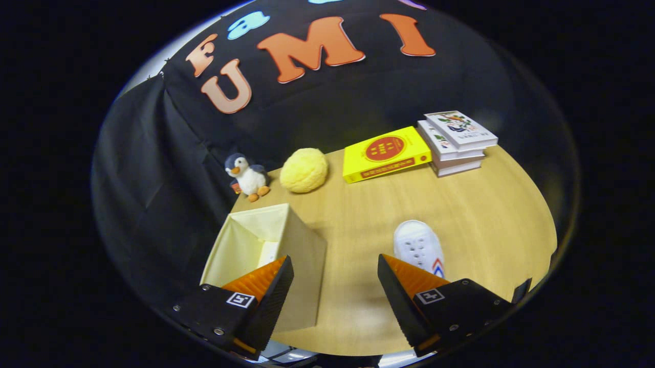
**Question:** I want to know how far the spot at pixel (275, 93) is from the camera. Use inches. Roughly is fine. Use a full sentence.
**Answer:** In camera coordinates, the spot at pixel (275, 93) has a depth of 22 in.

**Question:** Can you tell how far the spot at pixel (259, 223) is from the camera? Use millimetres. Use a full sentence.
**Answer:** In this image, the depth of the spot at pixel (259, 223) is roughly 349 mm.

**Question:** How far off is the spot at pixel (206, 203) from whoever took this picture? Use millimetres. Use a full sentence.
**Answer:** From the viewpoint of this photo, the spot at pixel (206, 203) is 879 mm away.

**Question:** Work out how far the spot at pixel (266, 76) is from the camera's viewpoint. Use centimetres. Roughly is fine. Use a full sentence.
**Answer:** From the lens, the spot at pixel (266, 76) is about 49 cm away.

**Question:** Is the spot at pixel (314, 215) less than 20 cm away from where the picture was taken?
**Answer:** no

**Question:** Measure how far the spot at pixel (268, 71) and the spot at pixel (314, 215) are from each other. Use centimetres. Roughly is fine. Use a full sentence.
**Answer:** The spot at pixel (268, 71) and the spot at pixel (314, 215) are 66 cm apart.

